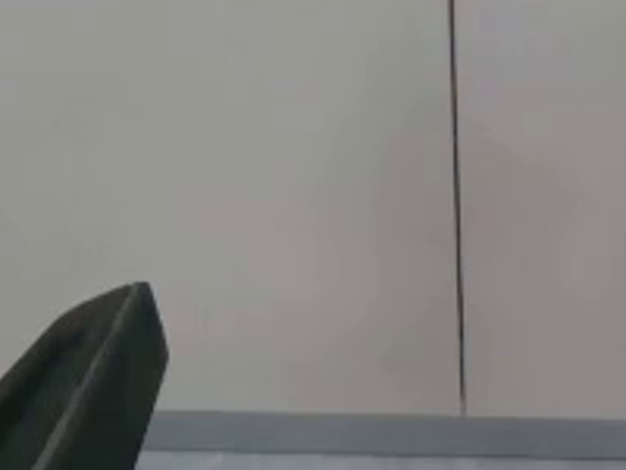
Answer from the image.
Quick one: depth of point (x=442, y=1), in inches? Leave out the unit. 25.6
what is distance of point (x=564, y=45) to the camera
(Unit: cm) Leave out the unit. 65.5
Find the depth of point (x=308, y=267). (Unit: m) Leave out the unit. 0.799
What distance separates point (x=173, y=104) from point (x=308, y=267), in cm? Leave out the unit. 16.1
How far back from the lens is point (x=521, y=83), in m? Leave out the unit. 0.678
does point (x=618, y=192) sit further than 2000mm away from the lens no
